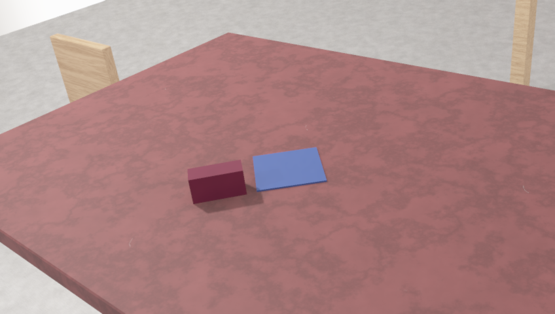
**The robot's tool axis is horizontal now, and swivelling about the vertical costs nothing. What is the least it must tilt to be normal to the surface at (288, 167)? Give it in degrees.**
90°.

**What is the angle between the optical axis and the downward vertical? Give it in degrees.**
61°.

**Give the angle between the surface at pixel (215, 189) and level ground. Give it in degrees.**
90°.

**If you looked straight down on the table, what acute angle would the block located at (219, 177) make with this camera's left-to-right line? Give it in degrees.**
9°.

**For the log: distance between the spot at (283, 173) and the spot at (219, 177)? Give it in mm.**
101 millimetres.

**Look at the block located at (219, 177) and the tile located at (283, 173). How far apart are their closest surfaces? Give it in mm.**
14 millimetres.

